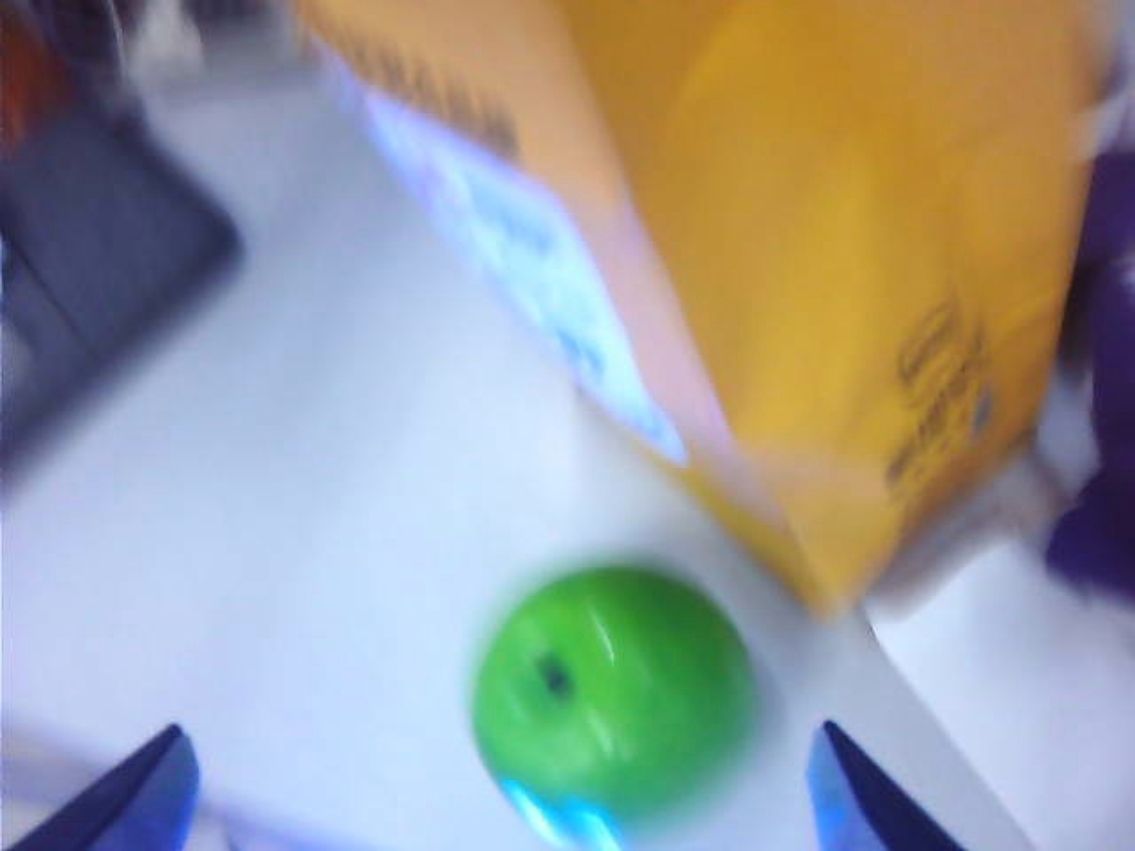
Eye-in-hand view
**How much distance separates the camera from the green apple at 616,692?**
0.209m.

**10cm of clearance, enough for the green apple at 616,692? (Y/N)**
Y.

